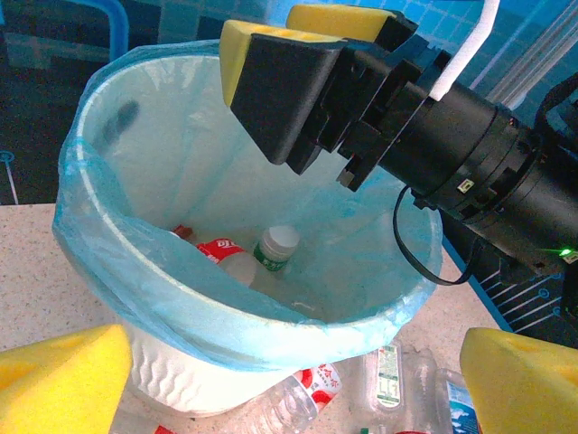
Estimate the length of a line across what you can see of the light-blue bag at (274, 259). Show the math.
Physical span: about 22.7 cm
Endpoints: (78, 109), (383, 343)
Span in the image = sqrt((383 - 78)^2 + (343 - 109)^2) = 384 px
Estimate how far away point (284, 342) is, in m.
0.177
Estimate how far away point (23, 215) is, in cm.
46.2
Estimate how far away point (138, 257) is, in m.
0.165
